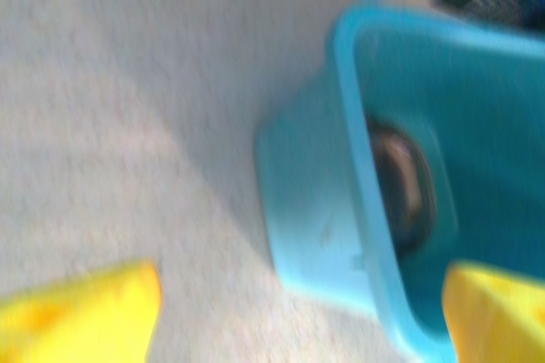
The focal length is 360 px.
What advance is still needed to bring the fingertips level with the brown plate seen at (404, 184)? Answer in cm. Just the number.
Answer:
27.5
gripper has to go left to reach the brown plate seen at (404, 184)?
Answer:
Nope
